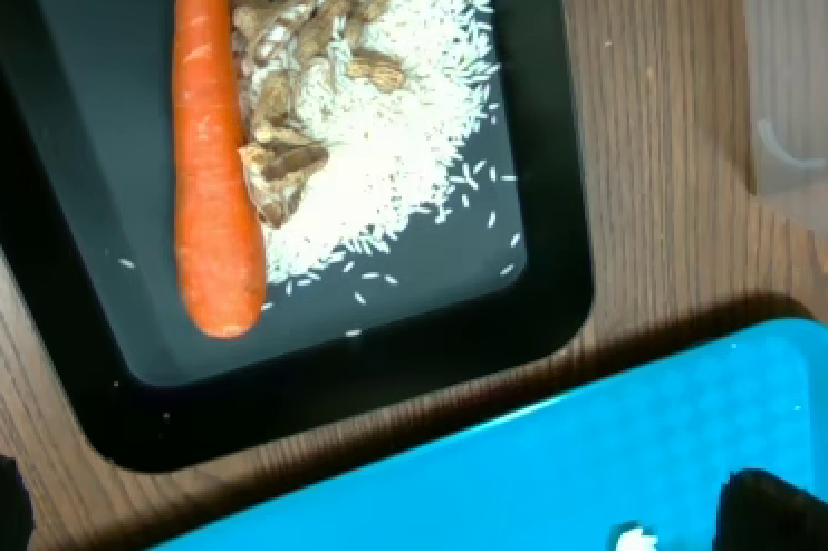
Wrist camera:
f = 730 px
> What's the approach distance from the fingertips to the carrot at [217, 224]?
Around 14.8 cm forward.
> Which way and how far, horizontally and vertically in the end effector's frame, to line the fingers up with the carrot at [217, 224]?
The sideways and vertical offset from the gripper's axis to the carrot at [217, 224] is 5.2 cm left and 2.9 cm down.
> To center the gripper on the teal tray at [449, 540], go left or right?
The answer is right.
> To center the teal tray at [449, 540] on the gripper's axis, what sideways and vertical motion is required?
Move the gripper 3.5 cm right and 20.8 cm down.
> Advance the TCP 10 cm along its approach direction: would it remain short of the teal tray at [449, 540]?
yes
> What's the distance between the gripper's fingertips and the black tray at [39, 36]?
The gap is 20.4 cm.
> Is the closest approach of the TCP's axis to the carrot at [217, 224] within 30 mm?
no
